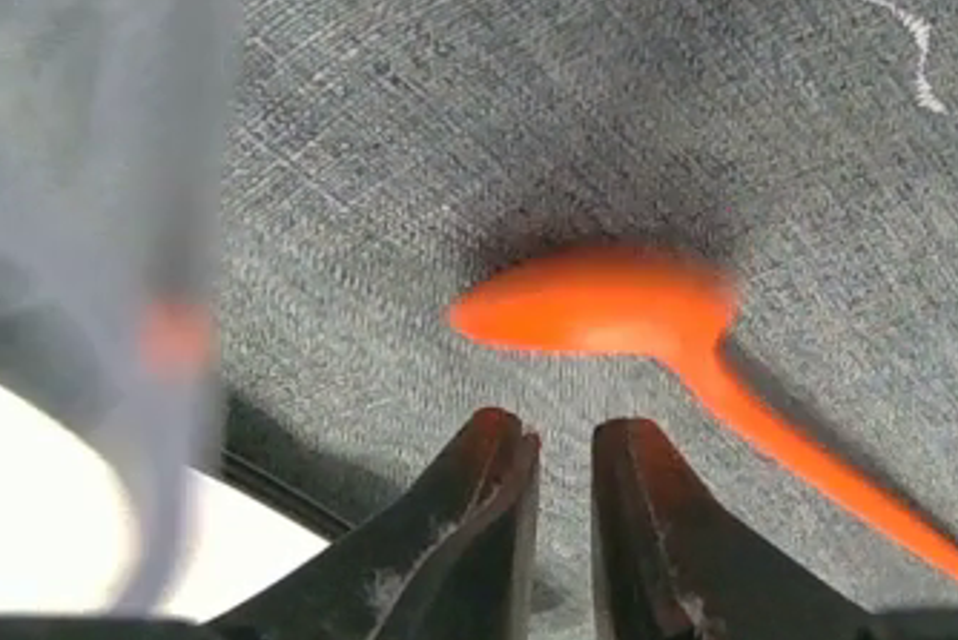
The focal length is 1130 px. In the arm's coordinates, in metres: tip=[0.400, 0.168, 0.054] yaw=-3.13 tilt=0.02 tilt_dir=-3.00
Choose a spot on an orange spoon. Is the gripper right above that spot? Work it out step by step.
Orange spoon: pixel (603, 302)
Where the gripper would land: (559, 275)
Offset right in the picture: about 0.007 m
Offset up in the picture: about -0.004 m
Picture right, in the arm's axes = (cos(yaw), sin(yaw)) = (cos(-3.13), sin(-3.13)) = (-1.000, -0.012)
Picture up, in the arm's axes = (-sin(yaw), cos(yaw)) = (0.012, -1.000)
Move = offset right * picture right + offset up * picture up = 0.007 * (-1.000, -0.012) + (-0.004) * (0.012, -1.000) = (-0.007, 0.004) m
Goal = tip + move = (0.400, 0.168) + (-0.007, 0.004) = (0.393, 0.172) m
Length of the move = sqrt((-0.007)^2 + 0.004^2) = 0.008 m
Lined up (within 0.02 m)? 0.008 < 0.02, so yes
